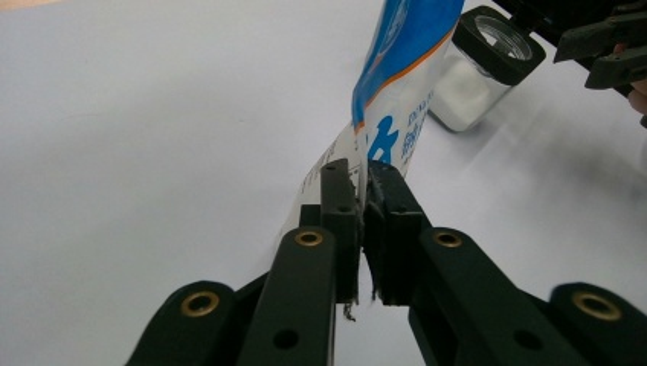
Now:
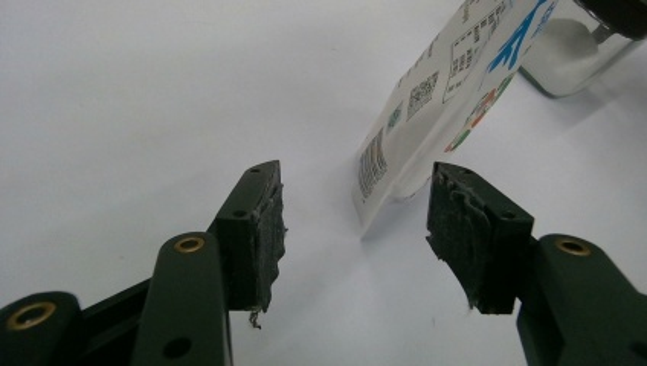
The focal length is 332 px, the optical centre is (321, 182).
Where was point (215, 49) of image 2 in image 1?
[110, 147]
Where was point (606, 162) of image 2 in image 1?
[503, 190]
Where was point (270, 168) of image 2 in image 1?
on the gripper
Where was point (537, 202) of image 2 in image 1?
hidden
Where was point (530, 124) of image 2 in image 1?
[437, 166]
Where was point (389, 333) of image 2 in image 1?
out of view
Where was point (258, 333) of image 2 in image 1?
out of view
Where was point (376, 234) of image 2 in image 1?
hidden
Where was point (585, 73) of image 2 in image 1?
[478, 113]
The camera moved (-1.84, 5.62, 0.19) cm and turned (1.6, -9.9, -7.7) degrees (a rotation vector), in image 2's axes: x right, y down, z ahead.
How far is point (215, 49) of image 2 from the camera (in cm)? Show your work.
Same point in image 1: (110, 147)
Lens distortion: small
With the camera's turn undone = (110, 147) rotated by (-1.6, 9.9, 7.7) degrees = (189, 137)
Disparity in y = 137 - 49 = 88 px
Pixels from centre = 137 - 182 = -45 px
Depth = (focal length * move down - pixels from centre * move ahead) / disparity = (332 * 5.62 - (-45) * 0.19) / 88 = (1865.84 - (-8.55)) / 88 = 1874.39 / 88 = 21.3 cm
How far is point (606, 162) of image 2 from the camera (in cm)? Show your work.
Same point in image 1: (503, 190)
Lens distortion: small
With the camera's turn undone = (503, 190) rotated by (-1.6, 9.9, 7.7) degrees = (583, 232)
Disparity in y = 232 - 162 = 70 px
Pixels from centre = 232 - 182 = 50 px
Depth = (focal length * move down - pixels from centre * move ahead) / disparity = (332 * 5.62 - 50 * 0.19) / 70 = (1865.84 - 9.5) / 70 = 1856.34 / 70 = 26.5 cm
